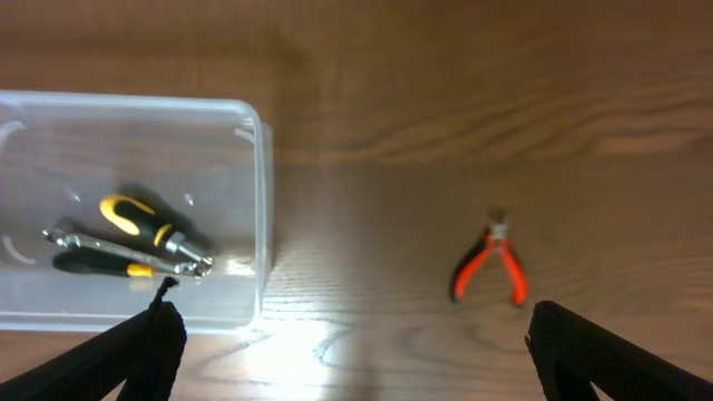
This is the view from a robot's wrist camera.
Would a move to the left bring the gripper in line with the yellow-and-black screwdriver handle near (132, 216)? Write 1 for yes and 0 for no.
1
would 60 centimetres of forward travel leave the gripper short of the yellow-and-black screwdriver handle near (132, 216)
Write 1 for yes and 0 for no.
0
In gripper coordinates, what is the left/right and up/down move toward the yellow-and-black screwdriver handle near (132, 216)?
left: 22.0 centimetres, then down: 9.1 centimetres
